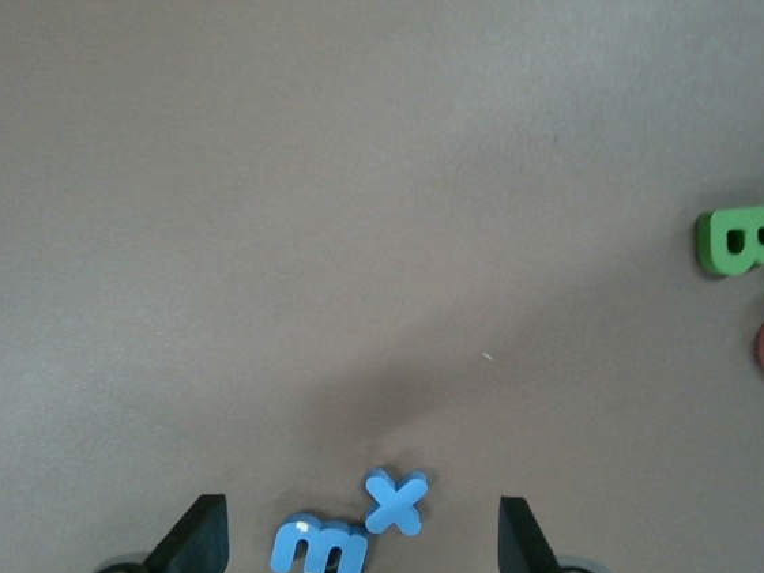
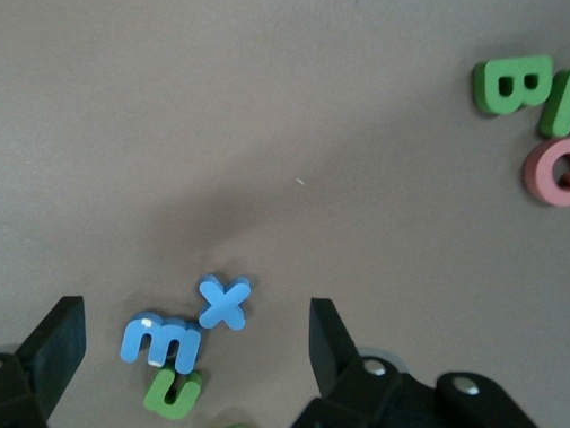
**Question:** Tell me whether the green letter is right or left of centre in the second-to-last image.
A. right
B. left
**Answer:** A. right

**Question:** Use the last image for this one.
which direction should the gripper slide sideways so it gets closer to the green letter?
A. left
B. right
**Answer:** B. right

